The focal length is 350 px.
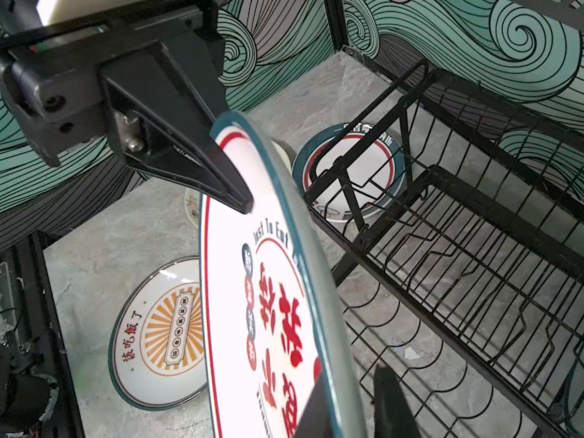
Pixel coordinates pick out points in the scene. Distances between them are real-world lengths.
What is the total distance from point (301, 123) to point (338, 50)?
0.758 ft

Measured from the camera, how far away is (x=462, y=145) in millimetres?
580

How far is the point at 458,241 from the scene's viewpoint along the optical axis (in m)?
0.50

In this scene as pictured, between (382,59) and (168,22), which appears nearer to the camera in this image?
(168,22)

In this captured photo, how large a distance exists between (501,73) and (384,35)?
25.5 centimetres

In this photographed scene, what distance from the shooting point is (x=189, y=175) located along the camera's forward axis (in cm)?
18.7

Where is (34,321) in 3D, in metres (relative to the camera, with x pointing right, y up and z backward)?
(-0.409, -0.151, -0.663)

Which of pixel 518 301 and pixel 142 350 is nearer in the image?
pixel 518 301

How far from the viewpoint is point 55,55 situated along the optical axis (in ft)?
0.52

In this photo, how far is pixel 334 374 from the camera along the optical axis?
7.7cm

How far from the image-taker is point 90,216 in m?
0.81

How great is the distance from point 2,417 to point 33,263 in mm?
277

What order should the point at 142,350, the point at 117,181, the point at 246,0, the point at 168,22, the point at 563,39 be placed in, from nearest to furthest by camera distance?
the point at 168,22 → the point at 563,39 → the point at 142,350 → the point at 246,0 → the point at 117,181

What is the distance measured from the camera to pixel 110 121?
0.616 ft

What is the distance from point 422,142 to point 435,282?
251 millimetres

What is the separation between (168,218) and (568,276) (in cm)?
64.1

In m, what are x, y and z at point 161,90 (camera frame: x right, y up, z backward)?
(-0.059, 0.056, -0.170)

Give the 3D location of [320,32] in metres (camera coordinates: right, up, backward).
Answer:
(0.070, 0.402, -0.776)

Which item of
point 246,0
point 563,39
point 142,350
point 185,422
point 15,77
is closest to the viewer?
point 15,77

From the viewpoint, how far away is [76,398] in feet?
1.88

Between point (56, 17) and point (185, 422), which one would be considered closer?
point (56, 17)

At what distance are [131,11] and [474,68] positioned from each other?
1.670 feet

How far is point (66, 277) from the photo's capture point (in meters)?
0.69
